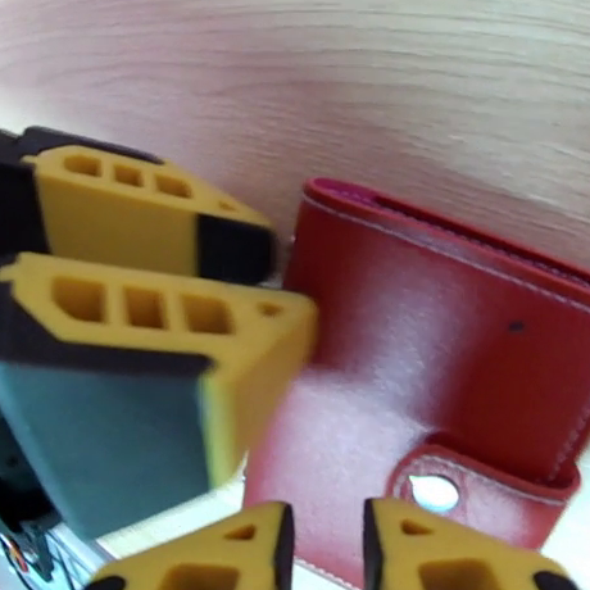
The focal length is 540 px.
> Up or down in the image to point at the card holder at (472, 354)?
up
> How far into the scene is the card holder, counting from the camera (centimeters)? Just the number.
10.1
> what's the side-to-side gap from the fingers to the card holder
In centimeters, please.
right: 2.7
